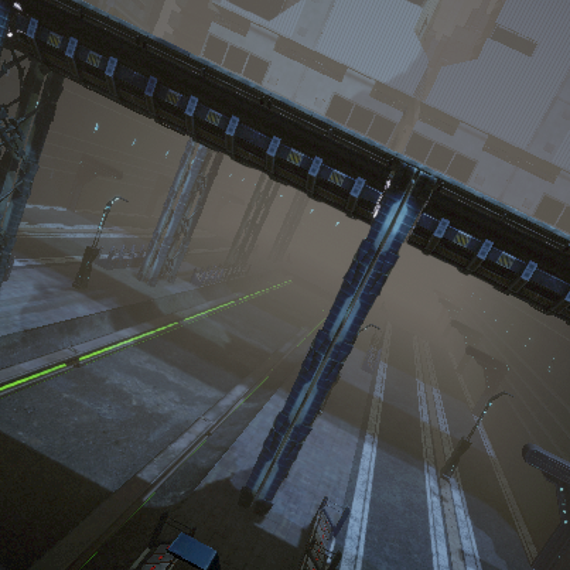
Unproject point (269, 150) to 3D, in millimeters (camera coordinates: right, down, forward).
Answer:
(-345, -3774, 13351)

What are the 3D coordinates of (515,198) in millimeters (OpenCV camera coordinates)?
(25477, -9401, 47781)

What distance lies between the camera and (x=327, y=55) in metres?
51.1

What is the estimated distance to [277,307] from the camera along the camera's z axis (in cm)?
4487

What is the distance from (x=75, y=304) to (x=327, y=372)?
1622 cm

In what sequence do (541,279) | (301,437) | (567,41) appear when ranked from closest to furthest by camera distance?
(541,279), (301,437), (567,41)

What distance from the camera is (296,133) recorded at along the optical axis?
42.7ft

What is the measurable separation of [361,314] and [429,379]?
2900 centimetres

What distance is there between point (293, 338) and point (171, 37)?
56251 mm

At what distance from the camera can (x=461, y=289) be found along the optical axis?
7201cm

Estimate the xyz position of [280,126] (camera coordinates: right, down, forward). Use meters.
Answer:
(-0.02, -4.38, 13.14)

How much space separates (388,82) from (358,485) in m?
44.8

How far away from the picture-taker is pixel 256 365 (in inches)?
1157

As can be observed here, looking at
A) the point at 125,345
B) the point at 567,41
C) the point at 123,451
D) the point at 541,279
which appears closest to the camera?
the point at 541,279

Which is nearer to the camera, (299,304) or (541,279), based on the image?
(541,279)

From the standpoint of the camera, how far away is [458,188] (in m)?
12.4

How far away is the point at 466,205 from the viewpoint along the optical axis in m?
12.0

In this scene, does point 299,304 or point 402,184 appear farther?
point 299,304

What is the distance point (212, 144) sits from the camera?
48.0 feet

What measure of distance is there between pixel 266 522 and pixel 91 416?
8230 mm

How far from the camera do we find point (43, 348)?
21.0 meters

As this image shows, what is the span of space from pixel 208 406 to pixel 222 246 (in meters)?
35.3
